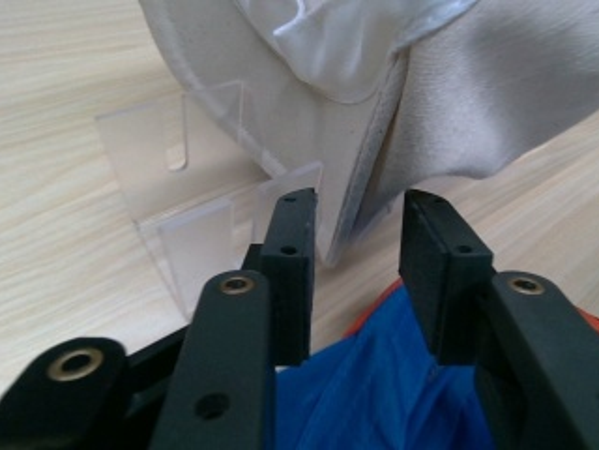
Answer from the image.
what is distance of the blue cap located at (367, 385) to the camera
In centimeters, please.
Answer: approximately 13.2cm
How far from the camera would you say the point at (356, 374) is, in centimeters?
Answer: approximately 13.3cm
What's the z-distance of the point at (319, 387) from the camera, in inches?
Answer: approximately 5.2in
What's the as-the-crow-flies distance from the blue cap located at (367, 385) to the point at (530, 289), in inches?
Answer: approximately 3.0in
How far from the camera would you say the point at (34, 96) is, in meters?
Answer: approximately 0.278m
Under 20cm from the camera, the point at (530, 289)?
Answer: yes
